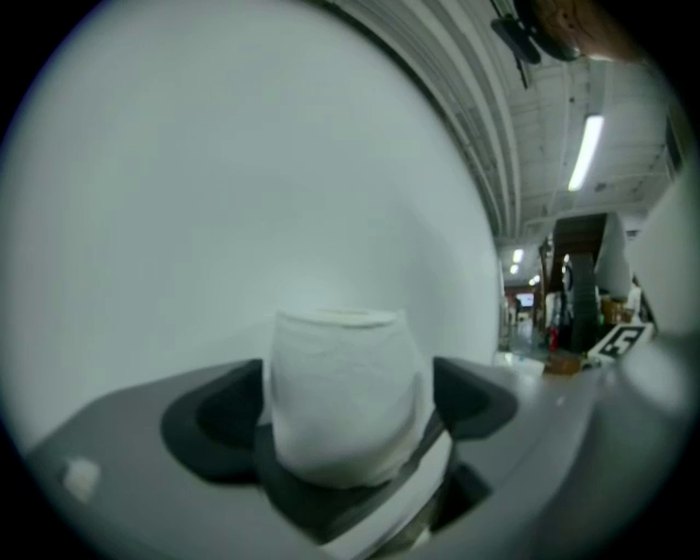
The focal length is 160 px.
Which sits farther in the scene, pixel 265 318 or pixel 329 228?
pixel 329 228

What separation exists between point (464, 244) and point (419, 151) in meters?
0.37

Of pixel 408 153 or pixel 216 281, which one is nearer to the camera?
pixel 216 281

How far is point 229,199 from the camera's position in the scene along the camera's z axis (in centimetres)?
10.1

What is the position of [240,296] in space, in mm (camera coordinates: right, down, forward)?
(-80, 12, 105)

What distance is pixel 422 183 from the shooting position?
33.1 cm

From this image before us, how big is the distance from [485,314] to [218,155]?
1260 mm

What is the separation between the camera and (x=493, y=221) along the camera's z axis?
2.32 m

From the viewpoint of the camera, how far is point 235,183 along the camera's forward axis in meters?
0.10

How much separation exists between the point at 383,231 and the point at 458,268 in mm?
371

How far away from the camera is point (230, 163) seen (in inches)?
3.89

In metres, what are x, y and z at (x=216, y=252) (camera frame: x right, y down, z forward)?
(-0.094, -0.019, 0.095)

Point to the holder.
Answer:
[327, 505]

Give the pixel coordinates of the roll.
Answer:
[345,393]

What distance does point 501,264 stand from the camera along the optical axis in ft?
9.44

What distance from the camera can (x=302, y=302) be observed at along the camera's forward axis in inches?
5.37

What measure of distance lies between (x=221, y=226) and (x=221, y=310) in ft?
0.19

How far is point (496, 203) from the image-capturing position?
5.282ft

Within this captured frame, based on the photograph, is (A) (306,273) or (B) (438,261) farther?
(B) (438,261)
